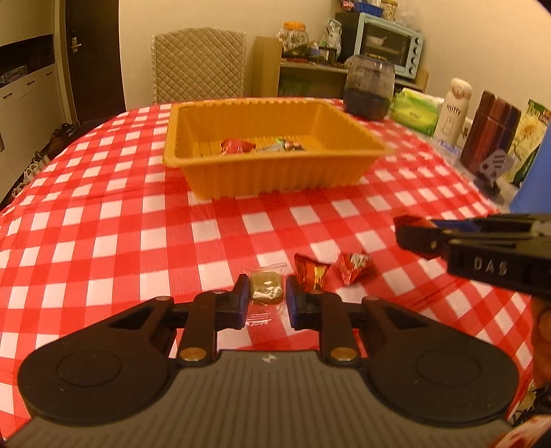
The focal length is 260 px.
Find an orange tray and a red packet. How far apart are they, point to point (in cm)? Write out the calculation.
Orange tray: at (247, 171), depth ≈ 26.9 cm
Red packet: at (310, 271), depth ≈ 20.9 cm
Difference in the image plane ≈ 10.9 cm
Depth difference = 26.9 - 20.9 = 6.0 cm
Straight-line distance = sqrt(difference in the image plane^2 + depth difference^2) = sqrt(10.9^2 + 6.0^2) = 12.4 cm
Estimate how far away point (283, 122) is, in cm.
43.0
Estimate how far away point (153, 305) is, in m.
0.085
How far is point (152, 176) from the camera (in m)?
0.320
